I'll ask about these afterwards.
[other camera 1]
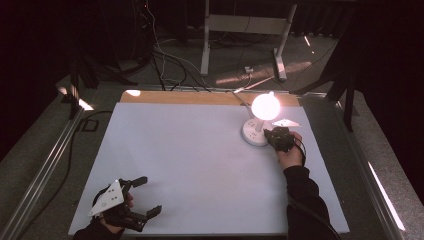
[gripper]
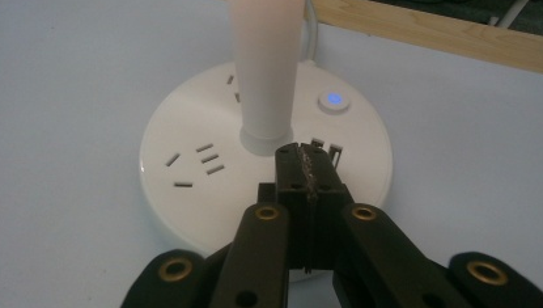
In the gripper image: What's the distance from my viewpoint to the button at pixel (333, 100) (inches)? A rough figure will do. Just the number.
6
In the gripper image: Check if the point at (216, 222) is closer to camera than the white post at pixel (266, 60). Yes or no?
no
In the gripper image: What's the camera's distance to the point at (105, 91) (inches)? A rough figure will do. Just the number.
7
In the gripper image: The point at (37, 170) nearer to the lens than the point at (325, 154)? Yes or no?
no
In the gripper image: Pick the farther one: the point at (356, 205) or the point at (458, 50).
point at (458, 50)
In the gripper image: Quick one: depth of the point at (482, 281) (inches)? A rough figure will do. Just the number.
2
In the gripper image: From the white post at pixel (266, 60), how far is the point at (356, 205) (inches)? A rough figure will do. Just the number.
2
